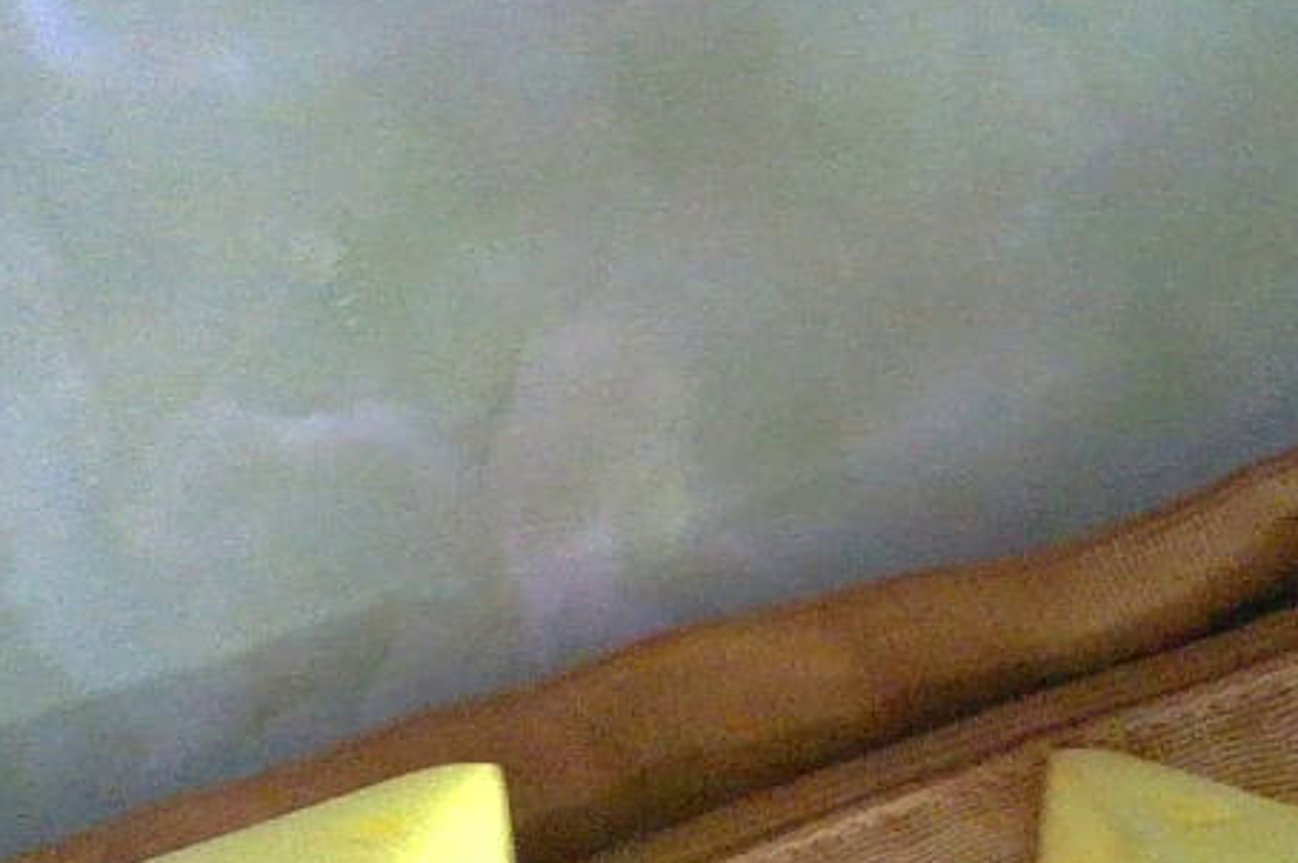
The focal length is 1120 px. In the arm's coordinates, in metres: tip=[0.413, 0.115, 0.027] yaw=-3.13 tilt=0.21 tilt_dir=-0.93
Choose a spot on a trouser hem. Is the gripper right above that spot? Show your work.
Trouser hem: pixel (1036, 690)
Going straight down, the gripper lands at: (780, 799)
Offset right in the image ≈ 0.021 m
Offset up in the image ≈ 0.009 m
Image right, in the arm's axes = (cos(yaw), sin(yaw)) = (cos(-3.13), sin(-3.13)) = (-1.000, -0.012)
Image up, in the arm's axes = (-sin(yaw), cos(yaw)) = (0.012, -1.000)
Move = offset right × image right + offset up × image up = 0.021 × (-1.000, -0.012) + 0.009 × (0.012, -1.000) = (-0.021, -0.009) m
Target = tip + move = (0.413, 0.115) + (-0.021, -0.009) = (0.392, 0.106) m
Distance to move = √((-0.021)² + (-0.009)²) = 0.023 m
Lined up (within 0.02 m)? 0.023 ≥ 0.02, so no
